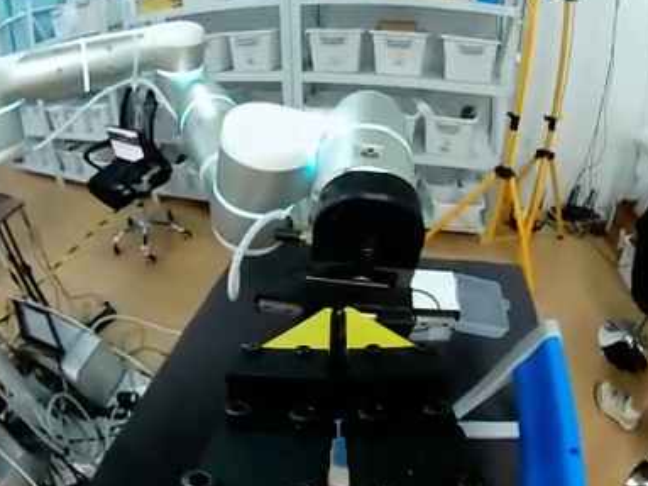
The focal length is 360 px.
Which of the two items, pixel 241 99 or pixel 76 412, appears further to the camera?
pixel 241 99

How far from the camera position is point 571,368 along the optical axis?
132.2 centimetres

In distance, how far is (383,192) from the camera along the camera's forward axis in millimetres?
194

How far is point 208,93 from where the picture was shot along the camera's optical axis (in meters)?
0.508

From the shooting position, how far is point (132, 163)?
5.355ft

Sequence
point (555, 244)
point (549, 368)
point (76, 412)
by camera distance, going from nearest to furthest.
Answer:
point (549, 368) < point (76, 412) < point (555, 244)

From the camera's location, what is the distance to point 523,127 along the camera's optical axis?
6.544 ft

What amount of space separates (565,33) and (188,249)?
247.6 cm

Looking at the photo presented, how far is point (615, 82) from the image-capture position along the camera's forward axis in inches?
64.61

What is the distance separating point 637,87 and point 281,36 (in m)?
2.437

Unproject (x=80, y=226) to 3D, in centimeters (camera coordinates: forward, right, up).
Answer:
(227.7, -186.1, 4.6)

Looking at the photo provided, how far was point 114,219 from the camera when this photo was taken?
2359 mm

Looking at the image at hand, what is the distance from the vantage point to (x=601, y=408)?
109.6 centimetres

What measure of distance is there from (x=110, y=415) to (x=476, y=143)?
91.30 inches

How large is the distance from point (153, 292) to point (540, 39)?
2729mm

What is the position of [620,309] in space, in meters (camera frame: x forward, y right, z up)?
(1.506, 1.667, -0.471)

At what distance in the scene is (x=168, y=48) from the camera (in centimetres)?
52.3

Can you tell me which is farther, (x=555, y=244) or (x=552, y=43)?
(x=555, y=244)

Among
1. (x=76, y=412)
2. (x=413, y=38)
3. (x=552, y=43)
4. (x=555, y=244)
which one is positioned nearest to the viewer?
(x=76, y=412)

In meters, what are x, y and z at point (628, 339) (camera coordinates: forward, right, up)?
(1.230, 1.456, -0.560)

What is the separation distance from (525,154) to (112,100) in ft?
9.607

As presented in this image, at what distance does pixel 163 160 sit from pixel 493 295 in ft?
5.943

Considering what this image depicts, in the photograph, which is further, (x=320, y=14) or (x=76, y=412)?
(x=320, y=14)
